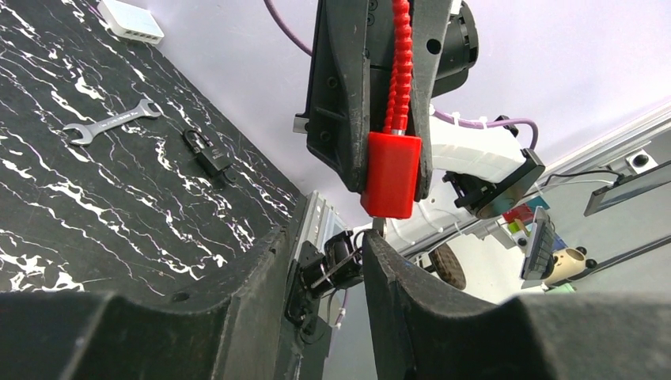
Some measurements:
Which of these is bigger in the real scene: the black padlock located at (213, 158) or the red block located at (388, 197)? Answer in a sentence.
The black padlock is physically larger.

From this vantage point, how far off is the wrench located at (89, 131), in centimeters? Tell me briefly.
47.0 cm.

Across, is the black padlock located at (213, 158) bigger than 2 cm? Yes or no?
yes

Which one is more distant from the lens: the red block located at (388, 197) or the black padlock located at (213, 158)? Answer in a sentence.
The black padlock is further away.

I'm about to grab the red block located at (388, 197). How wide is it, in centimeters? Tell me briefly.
Somewhere near 1.8 cm.

